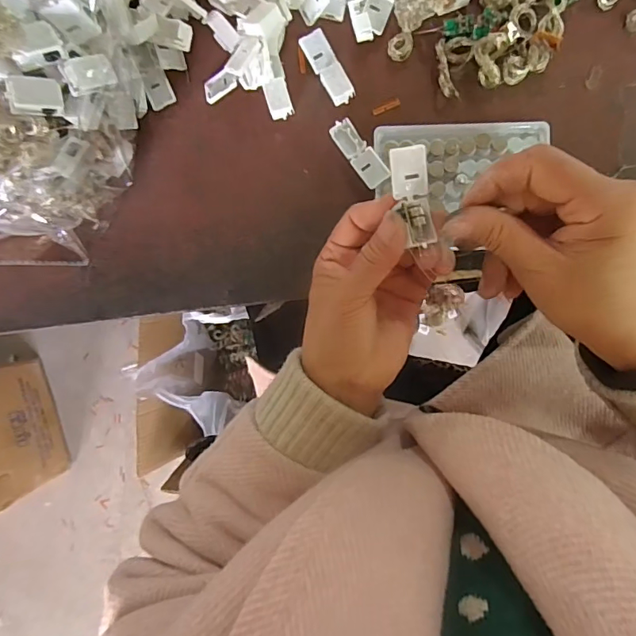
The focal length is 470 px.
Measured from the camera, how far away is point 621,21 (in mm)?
319

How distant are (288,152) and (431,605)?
304 millimetres

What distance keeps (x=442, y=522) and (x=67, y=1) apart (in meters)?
0.353

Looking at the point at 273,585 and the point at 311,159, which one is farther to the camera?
the point at 311,159

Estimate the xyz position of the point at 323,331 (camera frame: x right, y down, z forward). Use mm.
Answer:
(5, 8, 284)

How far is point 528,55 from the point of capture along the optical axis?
1.048 ft

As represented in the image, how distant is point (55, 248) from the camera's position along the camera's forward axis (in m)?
0.377

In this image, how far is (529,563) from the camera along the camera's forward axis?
0.634 feet

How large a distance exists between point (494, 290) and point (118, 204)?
29.0cm

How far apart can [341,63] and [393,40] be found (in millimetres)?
42

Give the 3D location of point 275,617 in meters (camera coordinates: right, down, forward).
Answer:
(-0.017, 0.131, 0.218)

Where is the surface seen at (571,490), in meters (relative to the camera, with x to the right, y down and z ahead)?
(0.116, 0.079, 0.209)

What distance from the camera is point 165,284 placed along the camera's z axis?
1.229 ft

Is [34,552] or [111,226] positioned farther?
[34,552]

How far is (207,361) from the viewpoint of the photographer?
0.988m

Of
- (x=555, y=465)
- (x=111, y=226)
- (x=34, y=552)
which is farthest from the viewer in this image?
(x=34, y=552)

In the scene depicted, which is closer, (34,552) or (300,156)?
(300,156)

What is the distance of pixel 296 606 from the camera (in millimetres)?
220

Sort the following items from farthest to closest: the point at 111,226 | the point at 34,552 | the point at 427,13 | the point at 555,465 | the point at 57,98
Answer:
the point at 34,552 > the point at 111,226 > the point at 427,13 > the point at 57,98 > the point at 555,465

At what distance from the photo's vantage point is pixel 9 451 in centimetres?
102.4

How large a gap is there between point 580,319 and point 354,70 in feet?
0.824

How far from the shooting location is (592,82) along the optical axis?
0.324 metres
